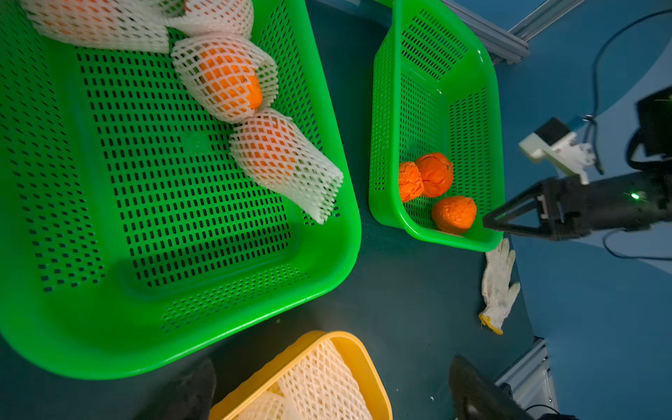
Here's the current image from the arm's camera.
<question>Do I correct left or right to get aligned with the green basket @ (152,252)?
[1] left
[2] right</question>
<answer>1</answer>
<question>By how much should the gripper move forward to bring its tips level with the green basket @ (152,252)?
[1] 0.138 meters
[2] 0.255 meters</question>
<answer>1</answer>
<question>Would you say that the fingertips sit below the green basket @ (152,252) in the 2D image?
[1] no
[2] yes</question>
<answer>2</answer>
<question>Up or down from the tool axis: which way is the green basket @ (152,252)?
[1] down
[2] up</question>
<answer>1</answer>
